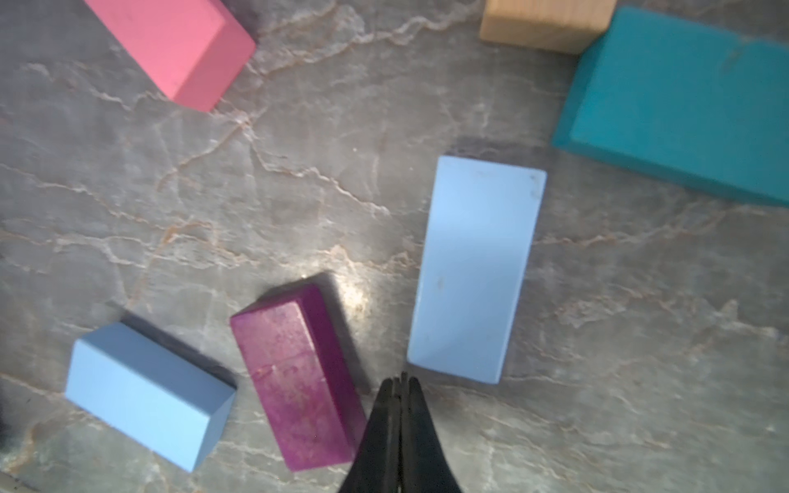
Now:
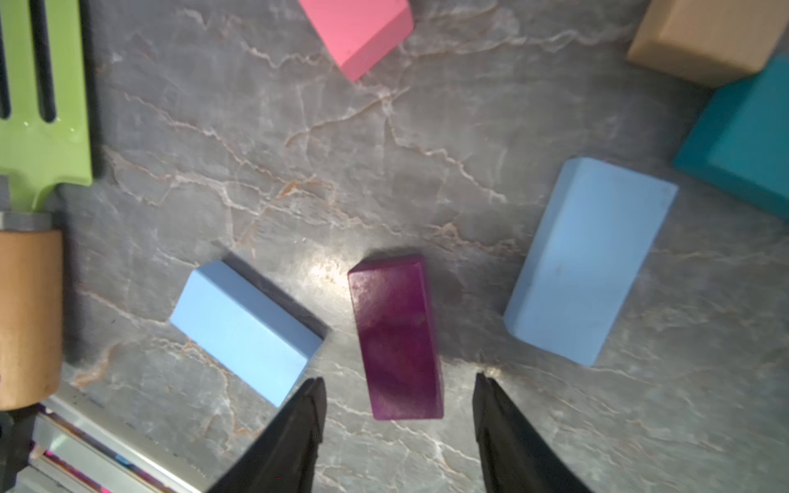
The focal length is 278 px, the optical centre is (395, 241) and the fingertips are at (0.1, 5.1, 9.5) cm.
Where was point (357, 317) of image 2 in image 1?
[249, 365]
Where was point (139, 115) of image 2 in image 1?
[8, 182]
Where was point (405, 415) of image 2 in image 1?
[319, 462]
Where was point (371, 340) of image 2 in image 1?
[267, 387]
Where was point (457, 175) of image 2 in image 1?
[334, 193]
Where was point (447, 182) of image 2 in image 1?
[325, 202]
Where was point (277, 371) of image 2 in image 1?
[180, 434]
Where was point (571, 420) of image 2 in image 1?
[505, 437]
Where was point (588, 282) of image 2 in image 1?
[474, 291]
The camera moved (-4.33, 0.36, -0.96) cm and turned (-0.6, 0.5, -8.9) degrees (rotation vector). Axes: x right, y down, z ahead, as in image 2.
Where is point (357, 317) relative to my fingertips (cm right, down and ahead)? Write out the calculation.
In image 1: (249, 365)
Lens distortion: small
Without the rotation = (249, 365) rotated by (0.6, -0.5, 8.9) degrees = (229, 338)
Parallax in x = 229 − 357 = -128 px
Pixels from centre = 229 − 395 = -166 px
Depth = (focal length × move right − pixels from centre × move ahead) ÷ parallax = (278 × (-4.33) − (-166) × (-0.96)) ÷ (-128) = (-1203.74 − 159.36) ÷ (-128) = -1363.1 ÷ (-128) = 10.6 cm
Right of the camera ≈ -1.4 cm
Down from the camera ≈ 2.7 cm
Offset = (right, down, depth) − fingertips = (-1.4, 2.7, 10.6) − (0.1, 5.1, 9.5) = (-1.5, -2.4, 1.1) cm
Is that point where the fingertips would close? no
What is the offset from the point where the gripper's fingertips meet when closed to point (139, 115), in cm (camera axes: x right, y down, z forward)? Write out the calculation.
In image 1: (8, 182)
Lens distortion: small
Without the rotation = (8, 182) rotated by (0.6, -0.5, 8.9) degrees = (14, 118)
Parallax in x = 14 − 139 = -125 px
Pixels from centre = 14 − 395 = -381 px
Depth = (focal length × move right − pixels from centre × move ahead) ÷ parallax = (278 × (-4.33) − (-381) × (-0.96)) ÷ (-125) = (-1203.74 − 365.76) ÷ (-125) = -1569.5 ÷ (-125) = 12.6 cm
Right of the camera ≈ -11.7 cm
Down from the camera ≈ -5.3 cm
Offset = (right, down, depth) − fingertips = (-11.7, -5.3, 12.6) − (0.1, 5.1, 9.5) = (-11.8, -10.4, 3.1) cm
Is that point where the fingertips would close? no
